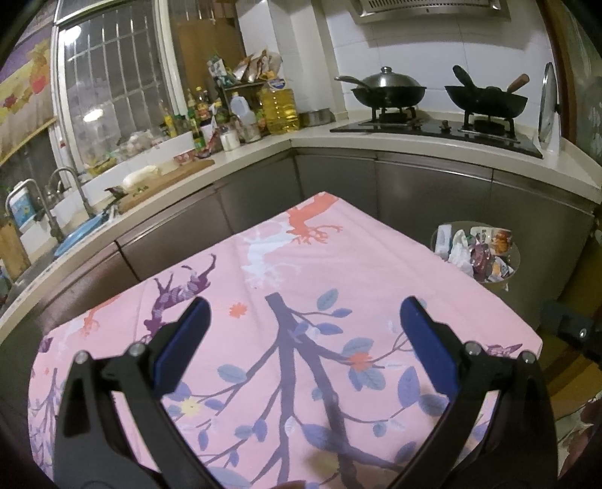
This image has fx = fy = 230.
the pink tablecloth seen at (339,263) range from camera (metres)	0.392
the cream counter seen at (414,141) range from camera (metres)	0.557
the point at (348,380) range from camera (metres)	0.231
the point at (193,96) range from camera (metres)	1.028
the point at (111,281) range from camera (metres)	0.516
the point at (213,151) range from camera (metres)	1.033
